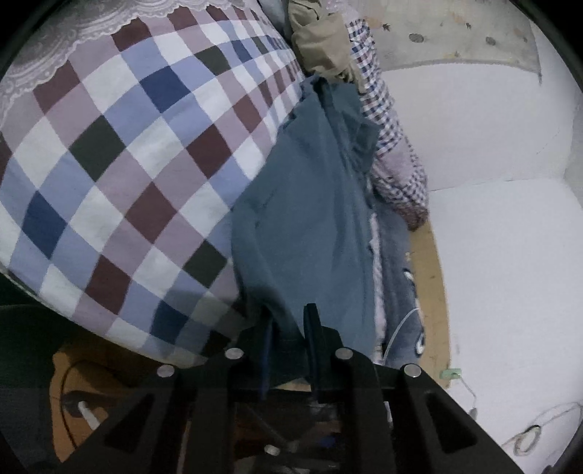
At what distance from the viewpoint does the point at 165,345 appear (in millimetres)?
133

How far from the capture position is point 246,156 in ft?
0.506

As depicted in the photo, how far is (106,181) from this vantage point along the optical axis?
3.18 inches

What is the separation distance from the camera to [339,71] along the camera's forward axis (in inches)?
12.28

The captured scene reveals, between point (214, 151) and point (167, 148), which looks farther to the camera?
point (214, 151)

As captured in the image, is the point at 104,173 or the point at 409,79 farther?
the point at 409,79

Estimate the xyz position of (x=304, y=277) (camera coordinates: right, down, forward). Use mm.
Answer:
(17, 25, 221)

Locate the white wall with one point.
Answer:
[492, 128]

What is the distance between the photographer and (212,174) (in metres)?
0.131

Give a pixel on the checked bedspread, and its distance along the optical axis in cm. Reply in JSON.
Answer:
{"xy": [109, 153], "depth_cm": 7.6}

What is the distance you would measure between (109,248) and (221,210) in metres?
0.076

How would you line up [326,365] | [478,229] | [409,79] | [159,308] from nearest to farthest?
[326,365] < [159,308] < [409,79] < [478,229]

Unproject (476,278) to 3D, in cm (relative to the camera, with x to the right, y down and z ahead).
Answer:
(121.6, 16.7, 104.9)

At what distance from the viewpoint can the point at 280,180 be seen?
0.628 ft

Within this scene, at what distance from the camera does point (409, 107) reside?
1.046 m

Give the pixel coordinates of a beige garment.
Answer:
(321,44)

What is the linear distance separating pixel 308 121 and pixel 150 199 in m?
0.214

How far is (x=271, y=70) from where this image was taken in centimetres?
18.7

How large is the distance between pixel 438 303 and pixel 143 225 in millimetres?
1415

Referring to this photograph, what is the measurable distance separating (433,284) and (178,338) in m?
1.412

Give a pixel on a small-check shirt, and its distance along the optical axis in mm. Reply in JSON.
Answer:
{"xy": [397, 160], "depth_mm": 966}

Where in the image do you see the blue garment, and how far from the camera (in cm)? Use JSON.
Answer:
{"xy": [306, 219], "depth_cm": 22.7}
